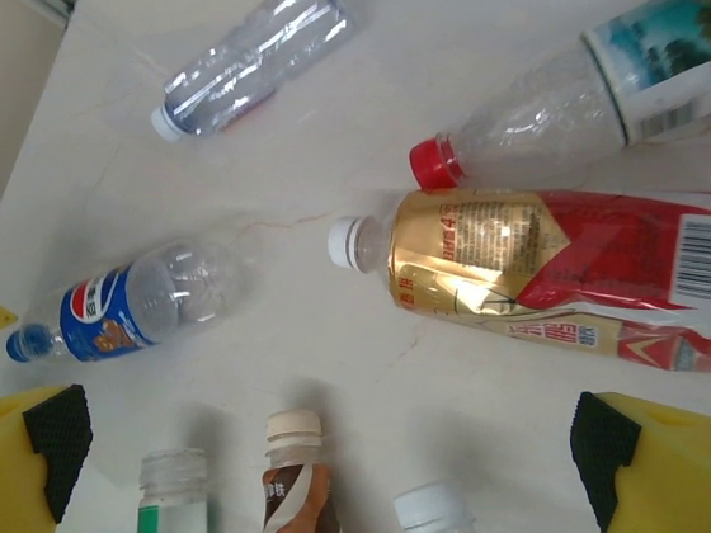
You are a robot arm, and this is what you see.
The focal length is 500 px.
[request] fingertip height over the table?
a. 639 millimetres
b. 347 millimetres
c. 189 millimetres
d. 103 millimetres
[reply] c
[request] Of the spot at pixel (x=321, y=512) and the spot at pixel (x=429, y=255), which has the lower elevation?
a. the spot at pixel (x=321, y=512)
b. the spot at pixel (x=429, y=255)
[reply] a
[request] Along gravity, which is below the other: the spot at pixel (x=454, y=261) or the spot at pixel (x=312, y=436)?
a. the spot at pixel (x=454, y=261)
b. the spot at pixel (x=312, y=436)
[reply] b
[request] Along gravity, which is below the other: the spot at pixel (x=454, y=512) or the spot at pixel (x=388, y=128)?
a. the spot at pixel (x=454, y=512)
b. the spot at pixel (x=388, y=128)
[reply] b
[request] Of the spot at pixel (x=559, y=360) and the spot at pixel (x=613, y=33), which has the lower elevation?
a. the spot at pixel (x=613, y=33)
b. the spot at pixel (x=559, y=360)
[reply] b
